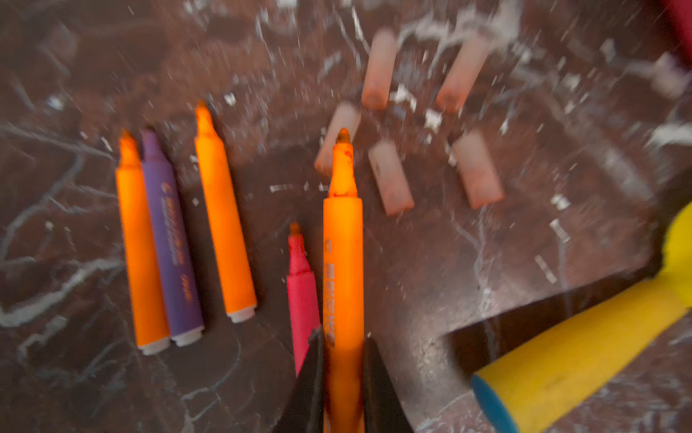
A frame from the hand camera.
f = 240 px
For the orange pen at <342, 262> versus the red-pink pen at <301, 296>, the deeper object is the red-pink pen.
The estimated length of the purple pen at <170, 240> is 11.7 cm.
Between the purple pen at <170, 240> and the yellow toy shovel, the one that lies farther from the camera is the purple pen.
